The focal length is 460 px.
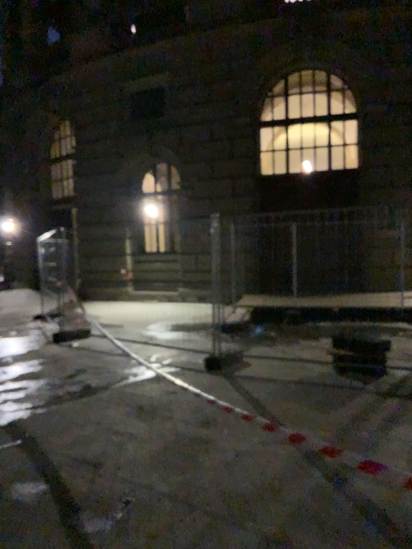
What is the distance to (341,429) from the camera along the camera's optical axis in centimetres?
383

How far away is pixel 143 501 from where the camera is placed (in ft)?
8.77

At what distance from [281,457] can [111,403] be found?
6.13ft

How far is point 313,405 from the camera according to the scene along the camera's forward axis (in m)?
4.34

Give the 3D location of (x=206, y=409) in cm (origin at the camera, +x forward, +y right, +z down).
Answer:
(428, 1, 131)

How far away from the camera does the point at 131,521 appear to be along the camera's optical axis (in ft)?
8.13

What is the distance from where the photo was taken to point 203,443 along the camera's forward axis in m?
3.48

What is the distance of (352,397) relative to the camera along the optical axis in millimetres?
4516

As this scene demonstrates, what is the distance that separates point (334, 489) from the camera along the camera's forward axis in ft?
9.22

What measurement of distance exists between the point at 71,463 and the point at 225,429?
124 centimetres

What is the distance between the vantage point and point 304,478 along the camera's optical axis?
2943 mm

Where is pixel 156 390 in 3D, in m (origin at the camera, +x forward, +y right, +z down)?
(4.91, -0.51, 1.29)

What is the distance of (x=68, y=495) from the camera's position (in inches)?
108

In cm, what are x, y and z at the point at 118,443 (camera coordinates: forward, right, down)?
(350, -66, 133)
